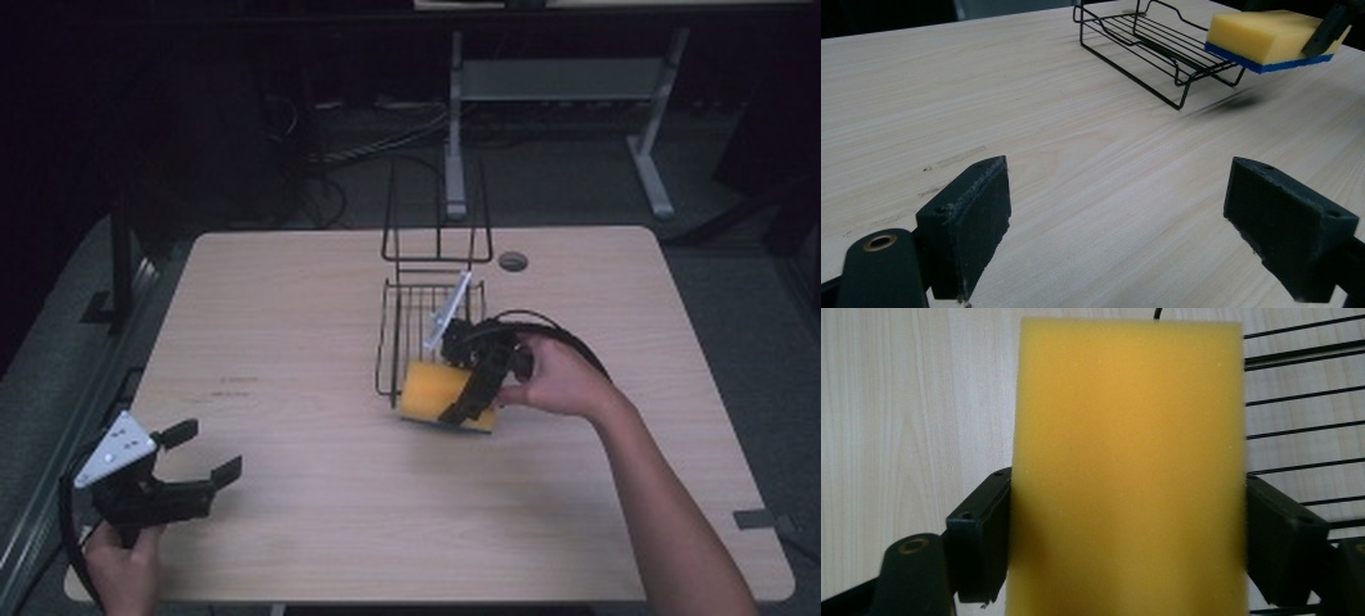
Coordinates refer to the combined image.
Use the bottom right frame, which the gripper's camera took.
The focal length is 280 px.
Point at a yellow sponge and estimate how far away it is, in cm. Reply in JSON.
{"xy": [1129, 469], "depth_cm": 6.9}
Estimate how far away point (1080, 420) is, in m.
0.070
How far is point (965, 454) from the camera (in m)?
0.188
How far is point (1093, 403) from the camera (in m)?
0.070
